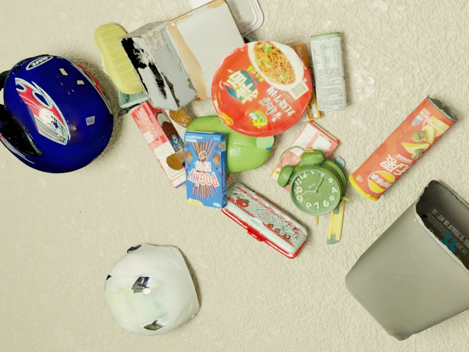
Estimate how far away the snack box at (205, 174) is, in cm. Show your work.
Opposite edges: (205, 131), (206, 206)
Physical size across the view ~ 15.5 cm
Size in the image = sqrt((206 - 205)**2 + (206 - 131)**2) = 75 px
Focal length ~ 540 px
Distance = focal length * physical size / size in the image = 540 * 15.5 / 75 = 111.6 cm
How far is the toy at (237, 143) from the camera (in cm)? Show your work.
Opposite edges: (167, 156), (265, 162)
Physical size across the view ~ 21.0 cm
Size in the image = sqrt((265 - 167)**2 + (162 - 156)**2) = 98 px
Distance = focal length * physical size / size in the image = 540 * 21.0 / 98 = 115.7 cm
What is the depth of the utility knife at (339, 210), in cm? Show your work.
Opposite edges: (342, 158), (333, 244)
Physical size across the view ~ 17.9 cm
Size in the image = sqrt((342 - 333)**2 + (244 - 158)**2) = 86 px
Distance = focal length * physical size / size in the image = 540 * 17.9 / 86 = 112.4 cm
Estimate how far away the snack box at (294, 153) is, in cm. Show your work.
Opposite edges: (319, 125), (273, 181)
Physical size across the view ~ 14.9 cm
Size in the image = sqrt((319 - 273)**2 + (181 - 125)**2) = 72 px
Distance = focal length * physical size / size in the image = 540 * 14.9 / 72 = 111.8 cm
